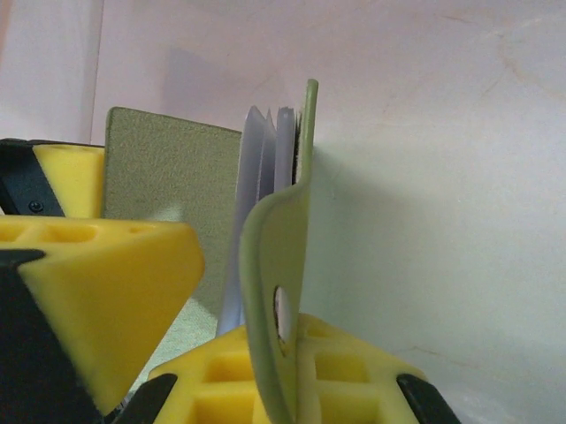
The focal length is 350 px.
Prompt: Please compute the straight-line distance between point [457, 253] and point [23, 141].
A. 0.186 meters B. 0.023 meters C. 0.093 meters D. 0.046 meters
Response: A

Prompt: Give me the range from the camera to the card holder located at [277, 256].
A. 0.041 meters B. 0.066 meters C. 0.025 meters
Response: B

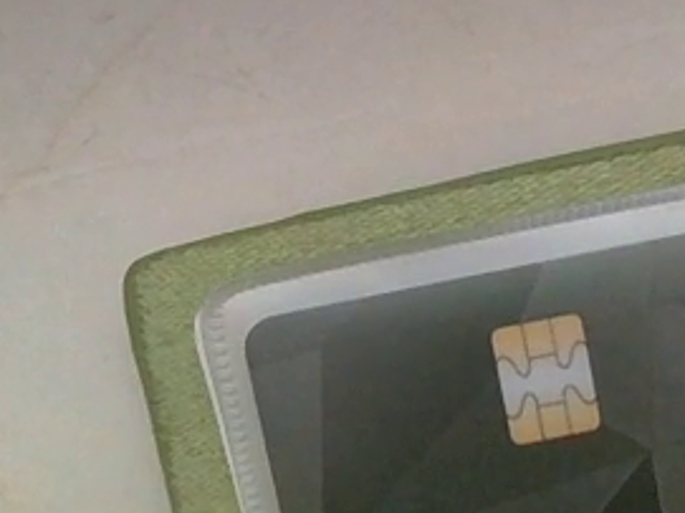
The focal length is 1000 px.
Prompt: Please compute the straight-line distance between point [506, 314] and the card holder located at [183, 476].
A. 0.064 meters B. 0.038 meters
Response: B

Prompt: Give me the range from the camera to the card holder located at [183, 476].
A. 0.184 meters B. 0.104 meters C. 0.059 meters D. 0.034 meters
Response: B

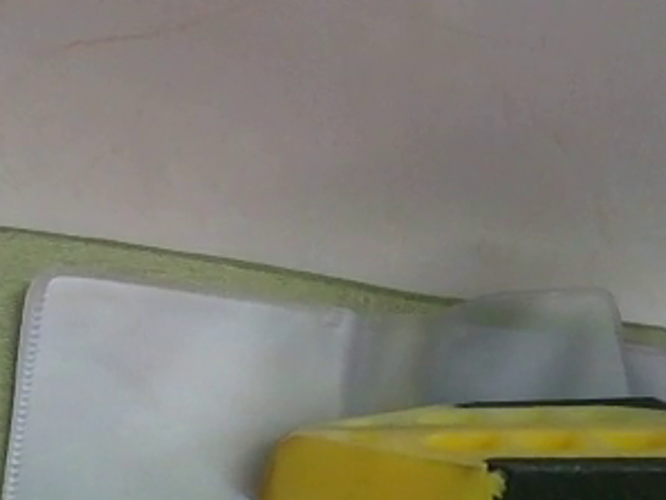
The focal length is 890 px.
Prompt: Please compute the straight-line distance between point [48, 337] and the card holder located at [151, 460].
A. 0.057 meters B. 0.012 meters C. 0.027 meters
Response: C

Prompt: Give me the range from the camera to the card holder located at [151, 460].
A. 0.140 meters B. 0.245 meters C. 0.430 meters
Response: A

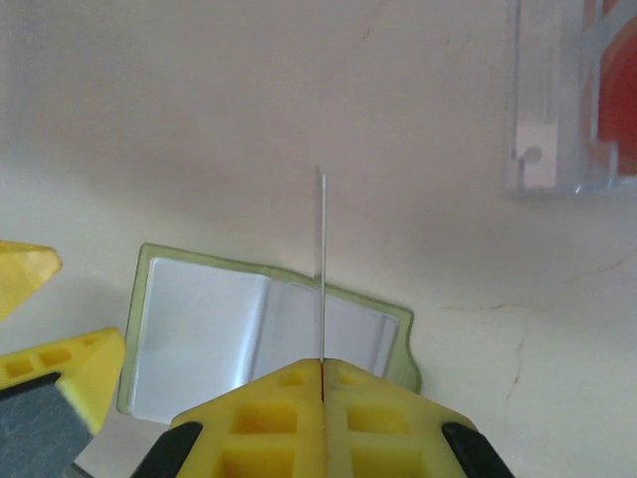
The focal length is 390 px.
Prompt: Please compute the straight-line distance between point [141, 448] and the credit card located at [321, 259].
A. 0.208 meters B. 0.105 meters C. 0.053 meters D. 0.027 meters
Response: A

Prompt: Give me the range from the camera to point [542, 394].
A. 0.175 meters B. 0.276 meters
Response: A

